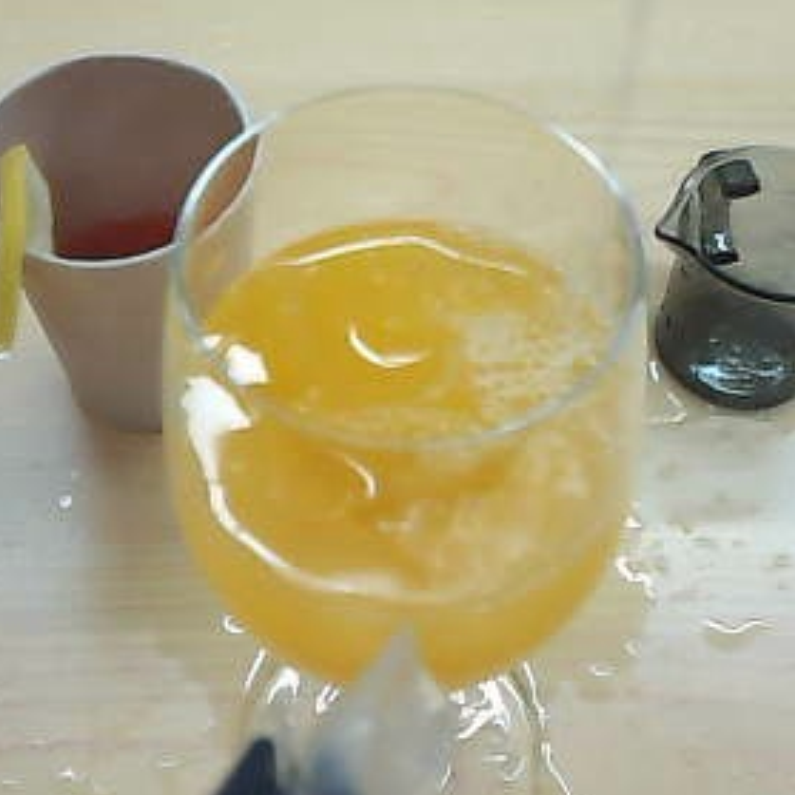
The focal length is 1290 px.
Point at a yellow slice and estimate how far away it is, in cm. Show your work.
Position in the image: (27, 215)
Edge pixels: (4, 353), (30, 155)
Size in the image = √((30 - 4)² + (353 - 155)²) = 200 px
Physical size ≈ 4.8 cm
Depth = focal length · physical size / size in the image = 1290 · 4.8 / 200 = 31.0 cm
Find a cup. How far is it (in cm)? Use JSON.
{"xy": [121, 129], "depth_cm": 36.6}
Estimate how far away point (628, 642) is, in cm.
34.9
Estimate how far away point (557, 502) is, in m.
0.192
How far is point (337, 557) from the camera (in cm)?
18.5
